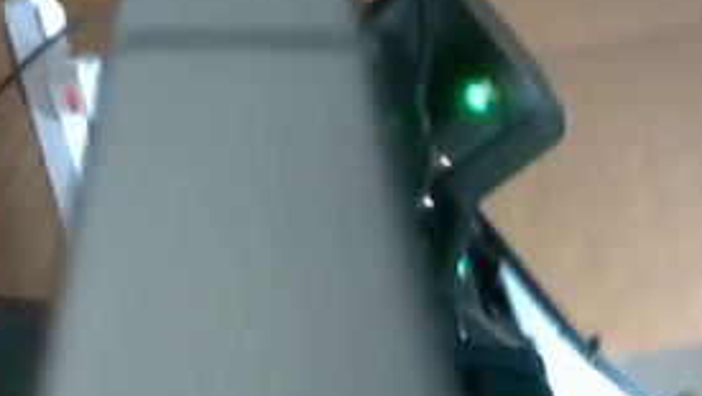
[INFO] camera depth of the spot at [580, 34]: 1028 mm
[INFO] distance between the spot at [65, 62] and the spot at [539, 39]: 618 mm
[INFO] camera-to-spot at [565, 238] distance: 1107 mm
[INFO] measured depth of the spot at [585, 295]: 1129 mm
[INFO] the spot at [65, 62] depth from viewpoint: 614 mm
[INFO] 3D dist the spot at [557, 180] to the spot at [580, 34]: 186 mm
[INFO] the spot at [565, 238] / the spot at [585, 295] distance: 81 mm
